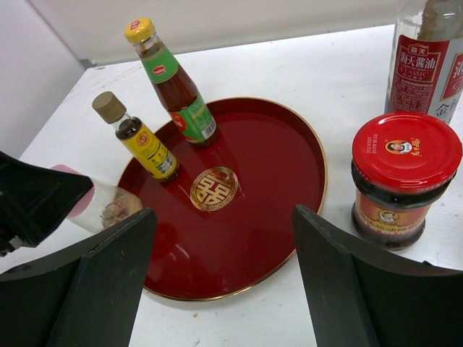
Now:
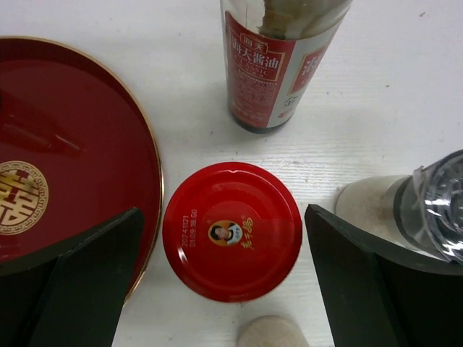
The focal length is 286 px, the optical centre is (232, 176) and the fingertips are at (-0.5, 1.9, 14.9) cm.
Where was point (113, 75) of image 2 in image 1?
[299, 116]
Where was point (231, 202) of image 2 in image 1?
[403, 130]
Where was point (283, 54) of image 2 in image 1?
[440, 54]
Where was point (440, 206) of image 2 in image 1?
out of view
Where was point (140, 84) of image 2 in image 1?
[314, 124]
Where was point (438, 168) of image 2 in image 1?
out of view
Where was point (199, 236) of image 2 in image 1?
[379, 148]
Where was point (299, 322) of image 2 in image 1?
out of view
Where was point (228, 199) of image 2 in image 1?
[400, 129]
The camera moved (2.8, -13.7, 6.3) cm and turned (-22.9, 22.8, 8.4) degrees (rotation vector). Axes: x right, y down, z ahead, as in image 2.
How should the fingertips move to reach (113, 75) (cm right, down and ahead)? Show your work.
Same point in image 1: (299, 116)
Lens distortion: small
Corrected for the turn = (299, 116) rotated by (22.9, -22.8, -8.4) degrees = (163, -25)
Parallax in y = -25 - 75 = -100 px
Pixels from centre = -25 - 176 = -201 px
Depth = (focal length · move down - pixels from centre · move ahead) / parallax = (286 · (-13.7) - (-201) · 6.3) / (-100) = (-3918.2 - (-1266.3)) / (-100) = -2651.9 / (-100) = 26.5 cm
Right of the camera = (x - centre x) · depth / focal length = (113 - 232) · 26.5 / 286 = -11.0 cm
Down from the camera = (y - centre y) · depth / focal length = (75 - 176) · 26.5 / 286 = -9.4 cm
From the fingertips = (right, down, depth) - fingertips = (-11.0, -9.4, 26.5) - (-0.5, 1.9, 14.9) = (-10.5, -11.3, 11.6) cm
Between the fingers? no
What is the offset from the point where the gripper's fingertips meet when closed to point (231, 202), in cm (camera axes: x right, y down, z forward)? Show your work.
Same point in image 1: (403, 130)
Lens distortion: small
Corrected for the turn = (403, 130) rotated by (22.9, -22.8, -8.4) degrees = (270, -5)
Parallax in y = -5 - 202 = -207 px
Pixels from centre = -5 - 176 = -181 px
Depth = (focal length · move down - pixels from centre · move ahead) / parallax = (286 · (-13.7) - (-181) · 6.3) / (-207) = (-3918.2 - (-1140.3)) / (-207) = -2777.9 / (-207) = 13.4 cm
Right of the camera = (x - centre x) · depth / focal length = (231 - 232) · 13.4 / 286 = 0.0 cm
Down from the camera = (y - centre y) · depth / focal length = (202 - 176) · 13.4 / 286 = 1.2 cm
From the fingertips = (right, down, depth) - fingertips = (0.0, 1.2, 13.4) - (-0.5, 1.9, 14.9) = (0.5, -0.7, -1.5) cm
Between the fingers? maybe
